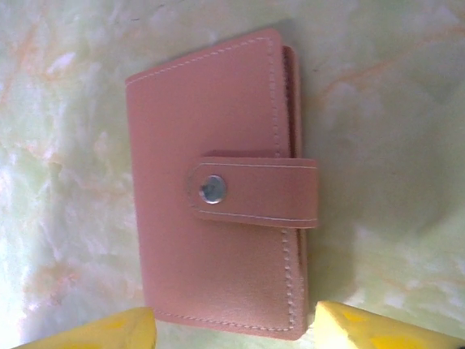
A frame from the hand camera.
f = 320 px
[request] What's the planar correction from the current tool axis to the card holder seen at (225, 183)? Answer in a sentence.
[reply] In the gripper frame, pointing the fingers straight at the card holder seen at (225, 183) calls for a shift of 3 mm to the left and 34 mm up.
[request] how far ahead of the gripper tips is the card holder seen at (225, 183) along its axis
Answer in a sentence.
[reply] Along the gripper's pointing direction, the card holder lies ahead of the fingertips by 21 mm.
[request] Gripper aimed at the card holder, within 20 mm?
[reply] No.
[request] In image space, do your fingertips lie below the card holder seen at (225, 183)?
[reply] Yes.
